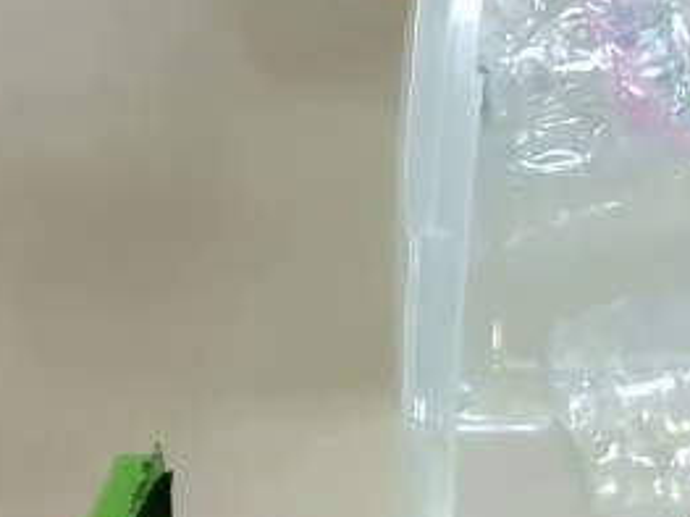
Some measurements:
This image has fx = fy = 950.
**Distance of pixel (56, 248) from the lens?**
342 millimetres

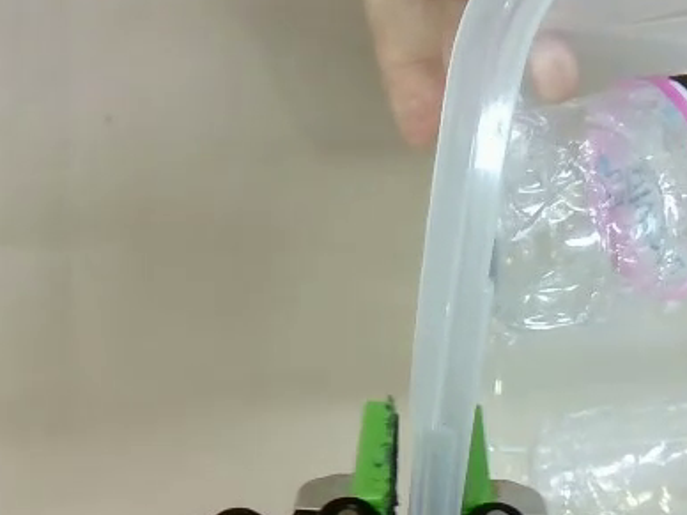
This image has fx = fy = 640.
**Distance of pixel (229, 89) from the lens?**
297 millimetres

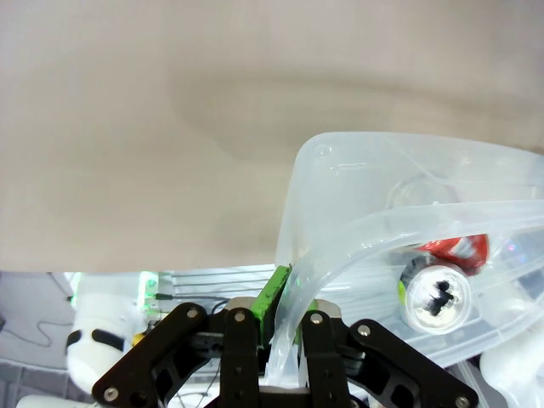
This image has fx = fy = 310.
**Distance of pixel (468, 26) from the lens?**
253 millimetres

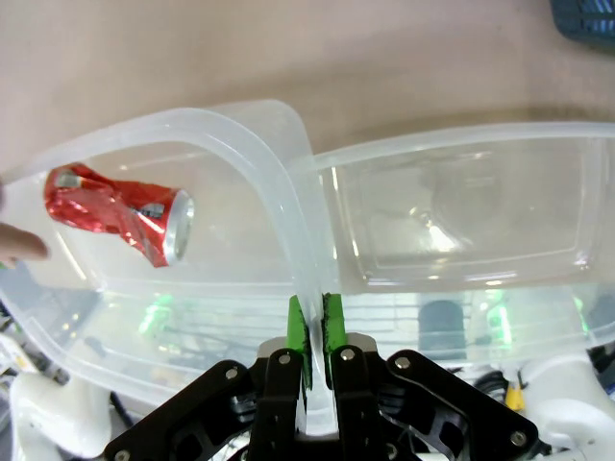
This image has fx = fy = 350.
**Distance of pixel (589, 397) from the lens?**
284 millimetres

